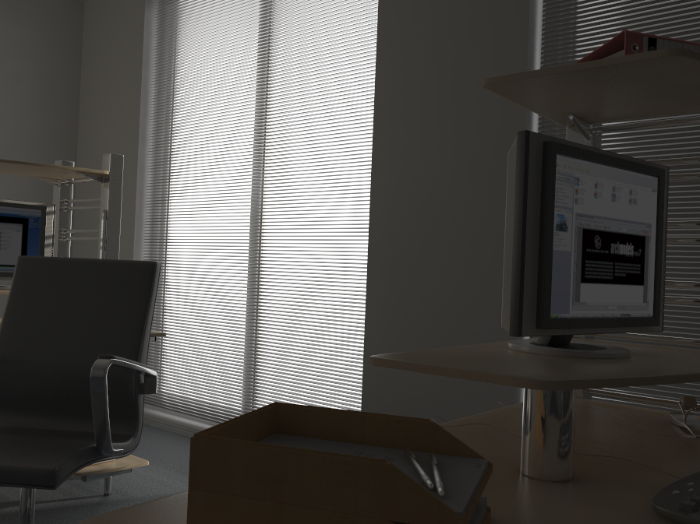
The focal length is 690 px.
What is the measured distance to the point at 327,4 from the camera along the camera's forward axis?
3746mm

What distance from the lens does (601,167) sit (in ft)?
4.54

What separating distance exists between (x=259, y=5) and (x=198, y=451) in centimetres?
374

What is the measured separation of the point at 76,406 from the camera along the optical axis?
2.16 metres

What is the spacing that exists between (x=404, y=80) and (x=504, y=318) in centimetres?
222

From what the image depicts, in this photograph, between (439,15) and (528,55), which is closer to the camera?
(528,55)

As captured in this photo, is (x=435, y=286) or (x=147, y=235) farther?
(x=147, y=235)

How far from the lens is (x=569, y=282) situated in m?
1.32

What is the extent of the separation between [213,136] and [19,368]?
2.38 m

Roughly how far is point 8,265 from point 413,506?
9.87 ft

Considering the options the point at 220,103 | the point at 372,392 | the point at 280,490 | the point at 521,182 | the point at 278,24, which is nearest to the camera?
the point at 280,490

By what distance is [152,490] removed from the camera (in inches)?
124

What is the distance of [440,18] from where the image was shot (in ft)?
10.4

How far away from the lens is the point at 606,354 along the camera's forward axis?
1351mm

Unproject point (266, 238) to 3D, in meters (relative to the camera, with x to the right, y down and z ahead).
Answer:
(-0.50, -0.14, 4.11)

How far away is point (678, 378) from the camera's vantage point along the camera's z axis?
117 centimetres

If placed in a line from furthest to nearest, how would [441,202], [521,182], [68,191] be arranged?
1. [68,191]
2. [441,202]
3. [521,182]

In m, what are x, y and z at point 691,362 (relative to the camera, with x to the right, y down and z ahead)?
(0.67, 0.20, 1.36)

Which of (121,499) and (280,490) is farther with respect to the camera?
(121,499)

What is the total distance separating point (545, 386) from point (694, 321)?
1.77 m

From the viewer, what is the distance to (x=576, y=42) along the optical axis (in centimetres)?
283

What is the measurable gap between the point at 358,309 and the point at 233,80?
1.75 m

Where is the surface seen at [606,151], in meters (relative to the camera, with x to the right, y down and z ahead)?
(0.52, -0.23, 1.41)
